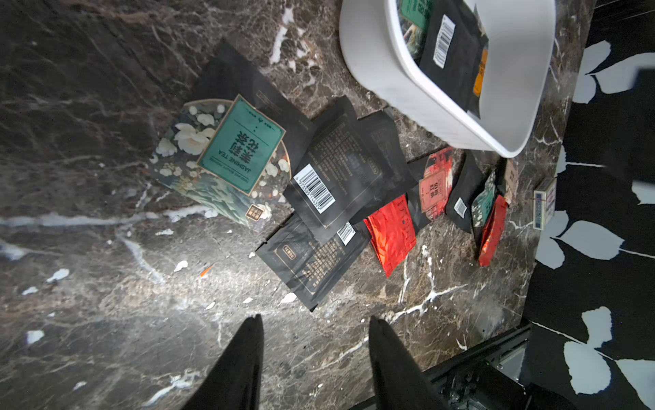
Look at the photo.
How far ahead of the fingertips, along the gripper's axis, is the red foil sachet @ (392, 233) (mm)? 129
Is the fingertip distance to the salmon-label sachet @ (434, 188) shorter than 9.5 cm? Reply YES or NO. NO
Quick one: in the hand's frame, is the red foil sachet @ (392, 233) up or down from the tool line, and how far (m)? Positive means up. -0.044
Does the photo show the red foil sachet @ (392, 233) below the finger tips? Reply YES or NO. NO
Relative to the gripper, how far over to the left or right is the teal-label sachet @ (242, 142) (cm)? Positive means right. -5.2
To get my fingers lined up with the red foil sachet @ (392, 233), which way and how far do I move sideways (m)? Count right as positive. 0.071
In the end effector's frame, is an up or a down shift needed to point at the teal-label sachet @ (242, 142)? up
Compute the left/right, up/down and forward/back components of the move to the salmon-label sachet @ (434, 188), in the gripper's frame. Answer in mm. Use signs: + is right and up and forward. 134, -25, 186
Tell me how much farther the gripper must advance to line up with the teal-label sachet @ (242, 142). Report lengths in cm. 8.7
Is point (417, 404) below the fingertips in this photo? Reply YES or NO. YES
